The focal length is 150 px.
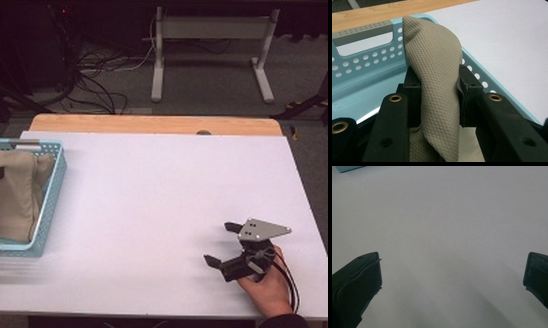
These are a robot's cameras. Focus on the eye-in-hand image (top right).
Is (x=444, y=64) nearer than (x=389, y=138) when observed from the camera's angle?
No

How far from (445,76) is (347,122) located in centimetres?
5.7

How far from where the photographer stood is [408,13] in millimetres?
397

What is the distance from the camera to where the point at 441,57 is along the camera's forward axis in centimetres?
9.4

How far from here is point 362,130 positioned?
0.067 m

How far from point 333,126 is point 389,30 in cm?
17.6

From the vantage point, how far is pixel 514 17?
0.494 m

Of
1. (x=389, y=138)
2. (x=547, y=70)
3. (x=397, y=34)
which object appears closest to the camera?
(x=389, y=138)

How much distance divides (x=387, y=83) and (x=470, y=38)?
0.236 meters

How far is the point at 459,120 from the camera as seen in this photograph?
0.289ft

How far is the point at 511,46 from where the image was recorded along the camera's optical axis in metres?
0.397

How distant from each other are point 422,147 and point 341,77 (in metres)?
0.191

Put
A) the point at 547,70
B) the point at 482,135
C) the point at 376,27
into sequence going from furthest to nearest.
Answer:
the point at 547,70 > the point at 376,27 > the point at 482,135

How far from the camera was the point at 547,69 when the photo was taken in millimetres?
376

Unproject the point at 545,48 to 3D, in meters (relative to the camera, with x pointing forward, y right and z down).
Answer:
(0.428, 0.285, -0.088)

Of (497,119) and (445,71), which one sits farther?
(445,71)

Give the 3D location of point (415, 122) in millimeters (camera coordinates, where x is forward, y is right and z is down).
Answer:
(86, -14, 25)

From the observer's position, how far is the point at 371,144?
0.047 metres

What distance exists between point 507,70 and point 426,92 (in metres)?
0.298

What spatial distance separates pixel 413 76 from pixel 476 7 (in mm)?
462

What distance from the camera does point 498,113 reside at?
6.7cm

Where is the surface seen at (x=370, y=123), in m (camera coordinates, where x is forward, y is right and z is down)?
(0.071, -0.035, 0.022)

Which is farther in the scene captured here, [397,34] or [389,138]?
[397,34]
